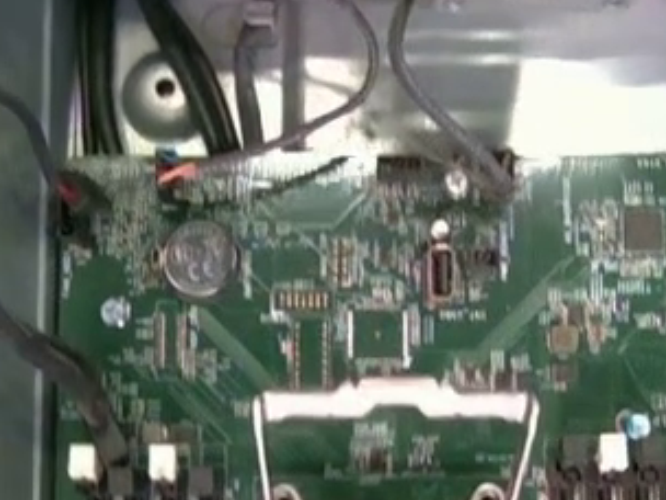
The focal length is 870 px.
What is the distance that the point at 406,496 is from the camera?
0.750 feet

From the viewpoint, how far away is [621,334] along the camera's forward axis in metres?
0.23

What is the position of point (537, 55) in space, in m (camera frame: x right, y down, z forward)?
(0.061, -0.057, 0.264)

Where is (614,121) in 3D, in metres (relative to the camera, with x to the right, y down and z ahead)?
(0.083, -0.037, 0.260)

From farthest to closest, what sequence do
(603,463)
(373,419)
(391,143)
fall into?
(391,143)
(373,419)
(603,463)

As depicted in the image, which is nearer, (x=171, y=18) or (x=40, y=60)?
(x=40, y=60)

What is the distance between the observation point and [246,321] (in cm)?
23.8

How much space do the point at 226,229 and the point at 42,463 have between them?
0.262ft

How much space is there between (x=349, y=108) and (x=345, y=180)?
22 mm

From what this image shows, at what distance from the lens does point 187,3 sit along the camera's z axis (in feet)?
0.90

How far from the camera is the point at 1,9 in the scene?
0.708ft

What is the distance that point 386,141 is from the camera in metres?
0.26

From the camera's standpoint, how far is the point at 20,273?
0.22 m

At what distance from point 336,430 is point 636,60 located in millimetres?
142

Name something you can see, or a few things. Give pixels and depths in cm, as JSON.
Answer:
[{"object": "cpu cover", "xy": [393, 402], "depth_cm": 23.3}, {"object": "green mobo", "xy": [653, 290], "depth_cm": 23.7}]

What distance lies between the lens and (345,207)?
0.799ft

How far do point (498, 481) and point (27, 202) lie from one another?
14.5cm

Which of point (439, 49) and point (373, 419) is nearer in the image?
point (373, 419)
